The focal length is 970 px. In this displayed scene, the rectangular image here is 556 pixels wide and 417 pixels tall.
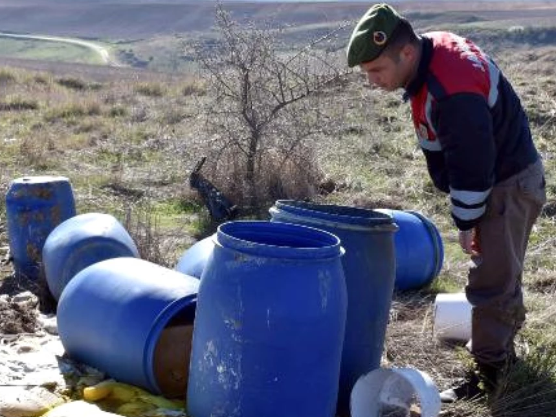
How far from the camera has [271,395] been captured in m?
3.53

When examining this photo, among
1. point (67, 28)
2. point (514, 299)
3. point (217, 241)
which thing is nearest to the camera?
point (217, 241)

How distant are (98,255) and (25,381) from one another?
53.6 inches

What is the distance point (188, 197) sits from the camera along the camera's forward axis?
9610 millimetres

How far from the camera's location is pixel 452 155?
3937mm

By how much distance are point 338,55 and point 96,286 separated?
6.73 m

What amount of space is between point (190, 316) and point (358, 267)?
82 centimetres

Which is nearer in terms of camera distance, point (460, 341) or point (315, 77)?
point (460, 341)

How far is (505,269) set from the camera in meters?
4.30

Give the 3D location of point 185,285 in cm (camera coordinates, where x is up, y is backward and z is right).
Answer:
(-34, -425, -41)

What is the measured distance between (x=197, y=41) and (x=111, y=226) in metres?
5.05

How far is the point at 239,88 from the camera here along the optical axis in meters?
9.83

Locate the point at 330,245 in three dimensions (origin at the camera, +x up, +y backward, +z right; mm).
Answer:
(-140, -3634, 197)

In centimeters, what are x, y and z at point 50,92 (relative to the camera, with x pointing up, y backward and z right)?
(264, -2184, -517)

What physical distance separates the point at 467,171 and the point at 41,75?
2298 centimetres

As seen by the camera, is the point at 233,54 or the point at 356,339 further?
the point at 233,54

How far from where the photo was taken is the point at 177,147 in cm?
1058

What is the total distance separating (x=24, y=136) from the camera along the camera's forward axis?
14016 millimetres

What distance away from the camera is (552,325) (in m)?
5.36

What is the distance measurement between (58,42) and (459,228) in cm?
6187

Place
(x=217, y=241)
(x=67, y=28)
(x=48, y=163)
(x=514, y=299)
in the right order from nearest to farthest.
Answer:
(x=217, y=241)
(x=514, y=299)
(x=48, y=163)
(x=67, y=28)

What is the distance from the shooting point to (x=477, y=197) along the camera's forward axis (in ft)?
13.2
